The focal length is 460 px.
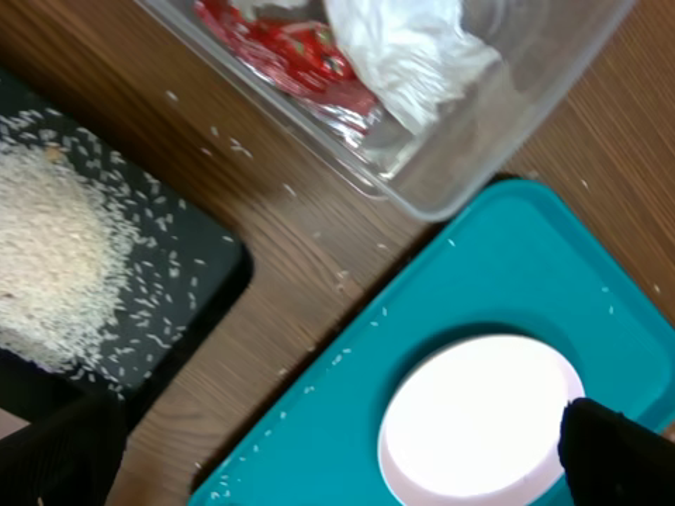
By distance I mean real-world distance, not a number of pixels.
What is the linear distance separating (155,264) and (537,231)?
0.966ft

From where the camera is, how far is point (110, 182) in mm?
309

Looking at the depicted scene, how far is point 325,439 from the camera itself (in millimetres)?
388

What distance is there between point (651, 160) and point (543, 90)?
0.647 feet

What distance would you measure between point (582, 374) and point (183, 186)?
37.7 cm

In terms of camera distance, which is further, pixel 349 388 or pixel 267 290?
pixel 349 388

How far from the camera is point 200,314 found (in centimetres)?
34.3

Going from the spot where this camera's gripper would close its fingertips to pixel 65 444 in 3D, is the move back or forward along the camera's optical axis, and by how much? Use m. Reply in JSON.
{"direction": "back", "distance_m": 0.019}

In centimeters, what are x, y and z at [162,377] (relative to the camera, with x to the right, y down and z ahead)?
(-13.1, 9.3, 34.1)

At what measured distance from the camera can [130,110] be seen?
0.989ft

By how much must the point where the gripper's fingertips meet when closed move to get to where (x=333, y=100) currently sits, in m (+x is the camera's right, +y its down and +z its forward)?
(-0.003, -0.131, 0.195)

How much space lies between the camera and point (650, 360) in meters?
0.416

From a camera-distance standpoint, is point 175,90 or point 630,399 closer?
point 175,90

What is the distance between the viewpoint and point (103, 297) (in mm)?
329

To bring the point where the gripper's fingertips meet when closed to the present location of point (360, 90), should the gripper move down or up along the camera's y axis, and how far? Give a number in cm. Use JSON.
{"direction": "up", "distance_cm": 13.7}

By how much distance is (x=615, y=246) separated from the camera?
0.383 meters

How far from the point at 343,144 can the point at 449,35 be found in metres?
0.098

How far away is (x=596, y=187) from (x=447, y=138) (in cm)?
13.8

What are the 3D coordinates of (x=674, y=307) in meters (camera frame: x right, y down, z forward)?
(0.307, 0.050, 0.409)

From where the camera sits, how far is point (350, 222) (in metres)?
0.343

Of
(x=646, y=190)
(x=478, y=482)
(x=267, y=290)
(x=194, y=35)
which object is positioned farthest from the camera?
(x=478, y=482)

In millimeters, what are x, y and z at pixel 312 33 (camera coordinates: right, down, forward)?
(-15, -136, 281)

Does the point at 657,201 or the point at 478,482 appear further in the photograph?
the point at 478,482

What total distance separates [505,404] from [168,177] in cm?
33.6

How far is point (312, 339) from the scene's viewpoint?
0.365 m

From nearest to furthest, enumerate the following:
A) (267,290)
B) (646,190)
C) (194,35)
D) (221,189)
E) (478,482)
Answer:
(194,35) → (221,189) → (267,290) → (646,190) → (478,482)

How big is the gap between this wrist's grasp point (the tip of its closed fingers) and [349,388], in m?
0.294
